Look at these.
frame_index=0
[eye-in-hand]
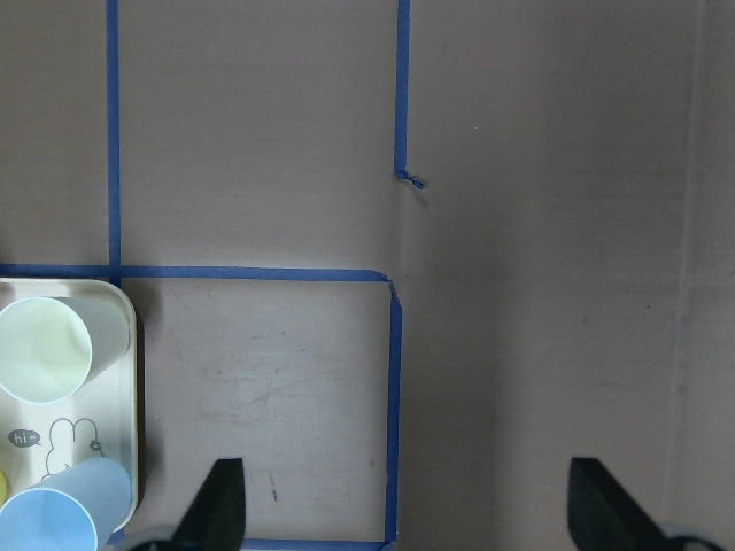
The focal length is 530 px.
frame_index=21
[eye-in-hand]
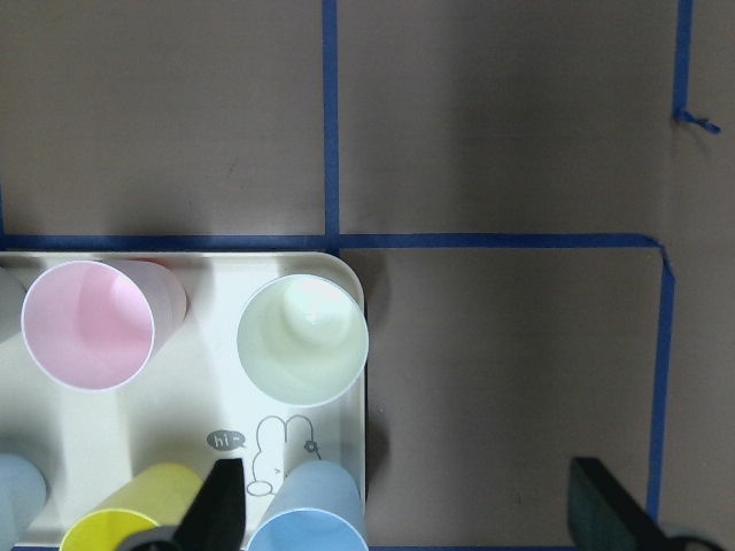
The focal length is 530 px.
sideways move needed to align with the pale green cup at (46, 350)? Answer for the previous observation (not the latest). Left 0.290 m.
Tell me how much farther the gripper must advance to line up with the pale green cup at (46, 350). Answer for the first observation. ~0.287 m.
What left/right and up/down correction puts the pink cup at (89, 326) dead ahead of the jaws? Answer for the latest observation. Left 0.199 m and up 0.004 m.
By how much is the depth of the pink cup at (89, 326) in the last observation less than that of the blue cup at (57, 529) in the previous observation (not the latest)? 0.083 m.
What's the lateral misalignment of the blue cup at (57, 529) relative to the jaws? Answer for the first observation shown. Left 0.270 m.
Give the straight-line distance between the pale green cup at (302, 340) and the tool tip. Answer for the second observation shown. ~0.236 m.
